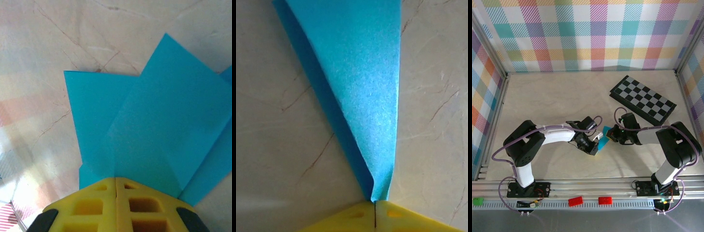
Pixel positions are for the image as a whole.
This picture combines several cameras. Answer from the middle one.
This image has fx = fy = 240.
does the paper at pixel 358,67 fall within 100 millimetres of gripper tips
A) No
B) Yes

B

